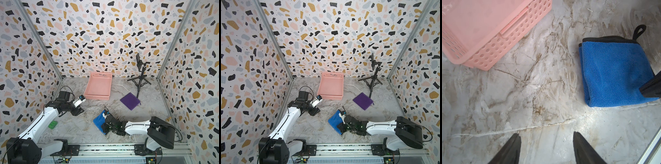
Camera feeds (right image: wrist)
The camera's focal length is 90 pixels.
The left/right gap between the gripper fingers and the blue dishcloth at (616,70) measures 6.5 inches right.
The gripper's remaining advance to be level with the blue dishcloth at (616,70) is 5.8 inches.
